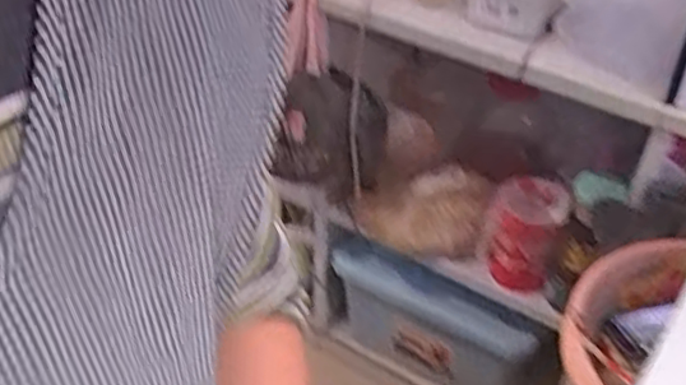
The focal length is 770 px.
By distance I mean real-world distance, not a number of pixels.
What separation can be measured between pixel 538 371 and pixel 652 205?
492 mm

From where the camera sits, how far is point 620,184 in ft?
3.305

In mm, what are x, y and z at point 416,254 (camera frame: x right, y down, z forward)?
(123, 104, 1286)

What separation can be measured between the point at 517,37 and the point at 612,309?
1.170 feet

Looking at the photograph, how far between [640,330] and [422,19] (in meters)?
0.489

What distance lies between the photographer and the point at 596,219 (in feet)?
3.320

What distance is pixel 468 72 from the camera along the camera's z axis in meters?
1.274

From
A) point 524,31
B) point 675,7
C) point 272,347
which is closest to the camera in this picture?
point 272,347

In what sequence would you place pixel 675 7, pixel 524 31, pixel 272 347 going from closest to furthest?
1. pixel 272 347
2. pixel 675 7
3. pixel 524 31

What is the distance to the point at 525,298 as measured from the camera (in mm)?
1267

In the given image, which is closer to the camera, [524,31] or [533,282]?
[524,31]

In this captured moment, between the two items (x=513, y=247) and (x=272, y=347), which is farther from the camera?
(x=513, y=247)

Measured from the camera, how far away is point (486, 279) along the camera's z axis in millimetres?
1307

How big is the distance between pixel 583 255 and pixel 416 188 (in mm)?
287

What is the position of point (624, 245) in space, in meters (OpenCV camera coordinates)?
(0.348, 0.065, 0.948)

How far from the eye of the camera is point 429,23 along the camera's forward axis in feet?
3.410

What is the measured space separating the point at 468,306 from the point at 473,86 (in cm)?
39.2

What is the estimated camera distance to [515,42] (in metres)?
0.972

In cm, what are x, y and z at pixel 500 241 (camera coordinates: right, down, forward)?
(24.2, 7.6, 118.2)

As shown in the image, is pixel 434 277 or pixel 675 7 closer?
pixel 675 7

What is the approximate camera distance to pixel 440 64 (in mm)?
1328

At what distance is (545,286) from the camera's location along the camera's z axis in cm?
121.6

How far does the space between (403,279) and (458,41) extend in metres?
0.558
